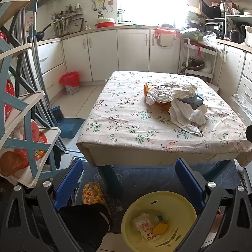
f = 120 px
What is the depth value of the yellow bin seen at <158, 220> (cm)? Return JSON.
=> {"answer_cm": 38.5}
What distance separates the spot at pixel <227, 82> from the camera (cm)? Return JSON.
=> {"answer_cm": 77.5}
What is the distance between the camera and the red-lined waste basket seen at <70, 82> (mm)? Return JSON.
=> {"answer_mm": 1269}
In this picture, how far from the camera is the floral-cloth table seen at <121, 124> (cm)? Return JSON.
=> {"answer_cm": 27.7}
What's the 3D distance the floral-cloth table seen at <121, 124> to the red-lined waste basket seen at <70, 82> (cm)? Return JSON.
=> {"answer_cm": 130.6}
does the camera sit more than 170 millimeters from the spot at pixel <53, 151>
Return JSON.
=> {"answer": true}
